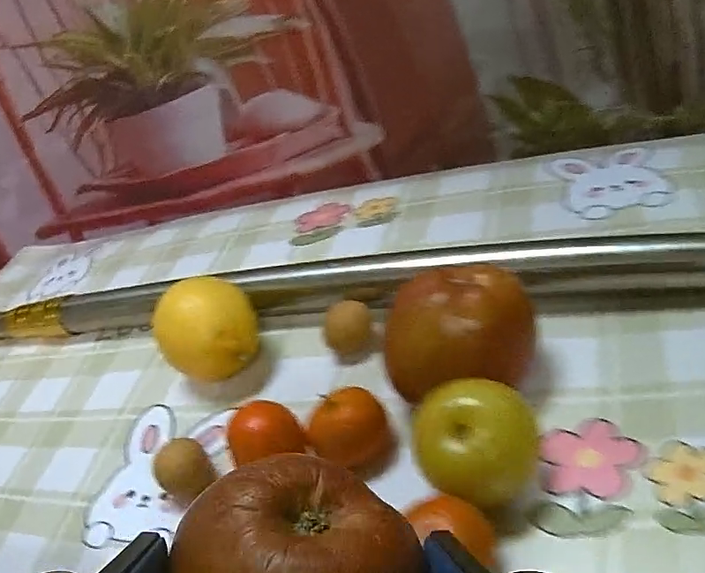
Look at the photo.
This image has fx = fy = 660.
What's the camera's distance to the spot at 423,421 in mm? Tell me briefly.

234 mm, roughly.

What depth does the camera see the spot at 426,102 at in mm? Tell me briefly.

It's 646 mm away.

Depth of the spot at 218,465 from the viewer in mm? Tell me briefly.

It's 303 mm away.

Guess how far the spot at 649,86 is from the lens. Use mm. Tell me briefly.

I'd estimate 577 mm.

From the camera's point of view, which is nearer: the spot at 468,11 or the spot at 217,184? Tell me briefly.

The closer one is the spot at 468,11.

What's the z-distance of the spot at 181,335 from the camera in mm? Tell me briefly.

It's 332 mm away.

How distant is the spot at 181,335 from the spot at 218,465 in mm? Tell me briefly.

My estimate is 72 mm.

